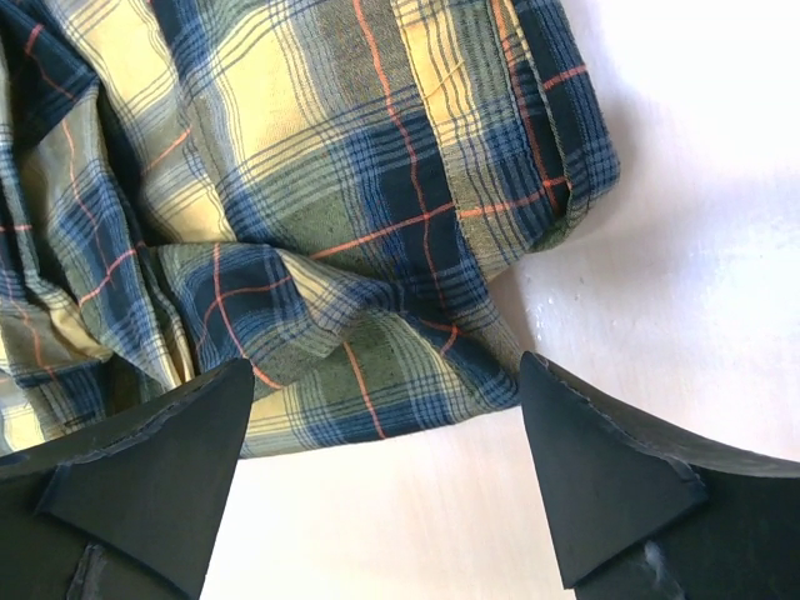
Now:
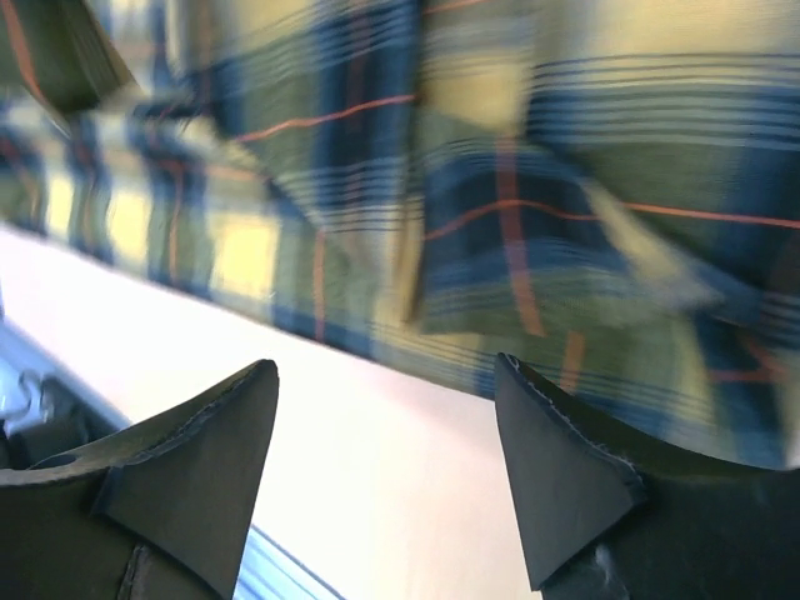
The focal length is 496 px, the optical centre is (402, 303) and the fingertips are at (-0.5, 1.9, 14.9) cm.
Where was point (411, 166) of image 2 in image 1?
[159, 299]
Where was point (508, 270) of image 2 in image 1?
[237, 348]
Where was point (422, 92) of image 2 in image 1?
[161, 235]
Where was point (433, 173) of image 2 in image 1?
[182, 294]
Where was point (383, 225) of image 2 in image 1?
[157, 353]
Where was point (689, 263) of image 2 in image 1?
[348, 284]
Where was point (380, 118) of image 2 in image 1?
[123, 272]
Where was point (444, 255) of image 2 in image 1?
[205, 355]
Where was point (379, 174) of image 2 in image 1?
[139, 315]
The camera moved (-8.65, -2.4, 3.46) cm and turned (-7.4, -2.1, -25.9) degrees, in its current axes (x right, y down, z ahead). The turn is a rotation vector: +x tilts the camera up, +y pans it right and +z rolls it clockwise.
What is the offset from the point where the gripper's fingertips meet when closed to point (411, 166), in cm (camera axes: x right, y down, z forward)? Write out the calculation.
In image 1: (159, 299)
Lens distortion: small
Corrected for the turn = (159, 299) rotated by (7.4, 2.1, 25.9) degrees = (216, 134)
Parallax in x = 216 - 411 = -195 px
Pixels from centre = 216 - 402 = -186 px
Depth = (focal length * move right - pixels from centre * move ahead) / parallax = (496 * (-8.65) - (-186) * 3.46) / (-195) = (-4290.4 - (-643.56)) / (-195) = -3646.84 / (-195) = 18.7 cm
Right of the camera = (x - centre x) * depth / focal length = (411 - 402) * 18.7 / 496 = 0.3 cm
Down from the camera = (y - centre y) * depth / focal length = (166 - 303) * 18.7 / 496 = -5.2 cm
Offset = (right, down, depth) - fingertips = (0.3, -5.2, 18.7) - (-0.5, 1.9, 14.9) = (0.8, -7.1, 3.8) cm
Between the fingers? no
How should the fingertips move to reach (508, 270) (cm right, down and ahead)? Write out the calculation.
In image 1: (237, 348)
Lens distortion: small
Corrected for the turn = (237, 348) rotated by (7.4, 2.1, 25.9) degrees = (267, 214)
Parallax in x = 267 - 508 = -241 px
Pixels from centre = 267 - 402 = -135 px
Depth = (focal length * move right - pixels from centre * move ahead) / parallax = (496 * (-8.65) - (-135) * 3.46) / (-241) = (-4290.4 - (-467.1)) / (-241) = -3823.3 / (-241) = 15.9 cm
Right of the camera = (x - centre x) * depth / focal length = (508 - 402) * 15.9 / 496 = 3.4 cm
Down from the camera = (y - centre y) * depth / focal length = (270 - 303) * 15.9 / 496 = -1.1 cm
Offset = (right, down, depth) - fingertips = (3.4, -1.1, 15.9) - (-0.5, 1.9, 14.9) = (3.9, -3.0, 1.0) cm
Between the fingers? no
